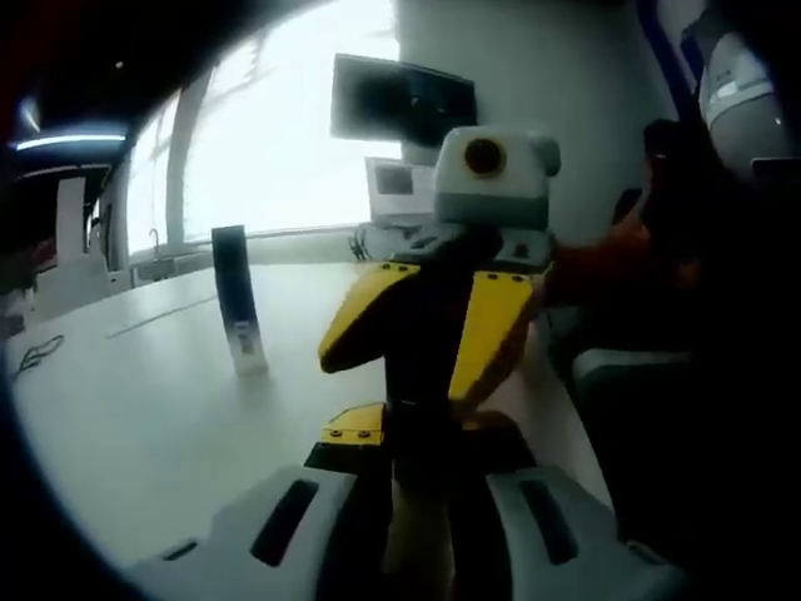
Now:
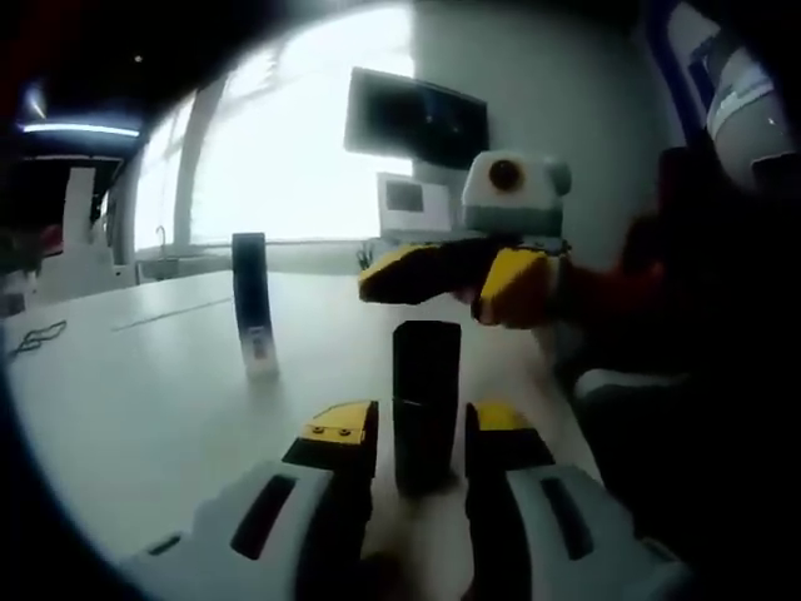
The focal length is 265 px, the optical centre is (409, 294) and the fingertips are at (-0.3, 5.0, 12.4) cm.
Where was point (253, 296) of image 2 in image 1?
[236, 291]
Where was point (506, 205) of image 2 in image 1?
[486, 191]
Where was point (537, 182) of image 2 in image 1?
[520, 161]
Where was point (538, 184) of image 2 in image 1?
[522, 164]
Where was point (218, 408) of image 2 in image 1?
[211, 406]
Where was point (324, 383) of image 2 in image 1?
[315, 374]
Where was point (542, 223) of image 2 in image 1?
[527, 211]
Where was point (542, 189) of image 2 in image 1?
[526, 169]
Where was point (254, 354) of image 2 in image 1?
[242, 350]
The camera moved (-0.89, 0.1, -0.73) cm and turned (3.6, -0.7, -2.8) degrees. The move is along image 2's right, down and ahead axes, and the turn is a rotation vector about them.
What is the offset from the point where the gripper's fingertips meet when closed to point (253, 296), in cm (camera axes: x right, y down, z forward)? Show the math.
Same point in image 1: (236, 291)
Lens distortion: too large to triangulate
Depth: about 19.0 cm
Right of the camera: about -12.7 cm
Down from the camera: about 0.2 cm
From the fingertips = (right, down, depth) - fingertips = (-12.7, 0.2, 19.0) - (-0.3, 5.0, 12.4) = (-12.4, -4.8, 6.6) cm
Between the fingers? no
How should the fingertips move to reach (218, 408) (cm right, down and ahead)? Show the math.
Same point in image 1: (211, 406)
Lens distortion: too large to triangulate
Depth: about 15.9 cm
Right of the camera: about -15.5 cm
Down from the camera: about 9.3 cm
From the fingertips = (right, down, depth) - fingertips = (-15.5, 9.3, 15.9) - (-0.3, 5.0, 12.4) = (-15.2, 4.3, 3.5) cm
Between the fingers? no
